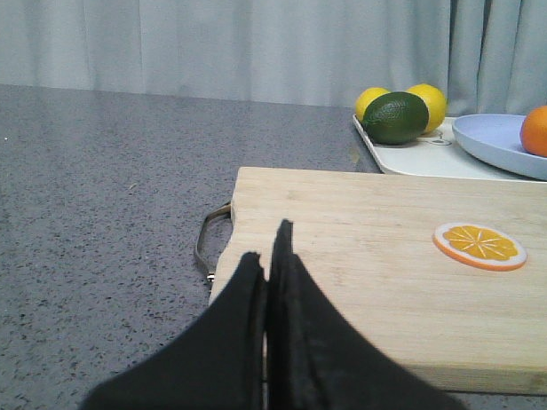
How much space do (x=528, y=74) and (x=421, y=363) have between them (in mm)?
711

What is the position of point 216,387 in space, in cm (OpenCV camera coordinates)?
(-0.8, 2.4, 6.0)

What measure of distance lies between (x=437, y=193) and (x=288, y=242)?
0.947ft

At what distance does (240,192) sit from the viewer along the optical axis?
357 millimetres

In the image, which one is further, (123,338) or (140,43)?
(140,43)

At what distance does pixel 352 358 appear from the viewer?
0.072 meters

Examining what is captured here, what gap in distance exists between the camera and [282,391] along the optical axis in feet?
0.262

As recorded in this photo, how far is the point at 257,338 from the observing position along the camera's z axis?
0.087 metres

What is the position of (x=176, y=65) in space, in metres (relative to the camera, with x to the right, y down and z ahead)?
(-0.164, -0.235, 0.726)

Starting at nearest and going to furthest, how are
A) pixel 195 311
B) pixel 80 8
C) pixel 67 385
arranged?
1. pixel 67 385
2. pixel 195 311
3. pixel 80 8

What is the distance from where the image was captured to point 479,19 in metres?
0.694

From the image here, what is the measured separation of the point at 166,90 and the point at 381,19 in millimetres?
376

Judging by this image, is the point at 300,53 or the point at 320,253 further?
the point at 300,53

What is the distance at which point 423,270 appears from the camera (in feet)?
0.878

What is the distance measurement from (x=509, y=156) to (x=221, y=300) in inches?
17.58

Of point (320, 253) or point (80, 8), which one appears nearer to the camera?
point (320, 253)

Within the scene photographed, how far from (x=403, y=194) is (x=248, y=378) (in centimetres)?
32.9

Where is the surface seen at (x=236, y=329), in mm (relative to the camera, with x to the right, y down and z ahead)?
(-7, 22, 80)

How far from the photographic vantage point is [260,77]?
0.738 meters

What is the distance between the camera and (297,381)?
0.230ft

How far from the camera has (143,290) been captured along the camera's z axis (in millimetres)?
257

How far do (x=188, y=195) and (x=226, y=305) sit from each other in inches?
11.80

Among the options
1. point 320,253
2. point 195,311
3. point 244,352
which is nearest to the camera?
point 244,352
